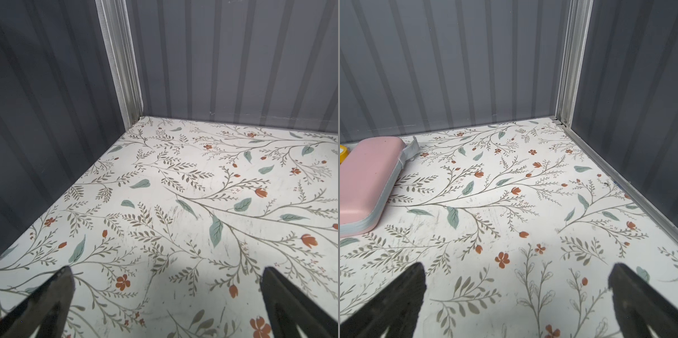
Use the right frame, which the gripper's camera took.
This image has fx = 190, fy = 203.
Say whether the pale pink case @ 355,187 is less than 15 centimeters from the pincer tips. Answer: no
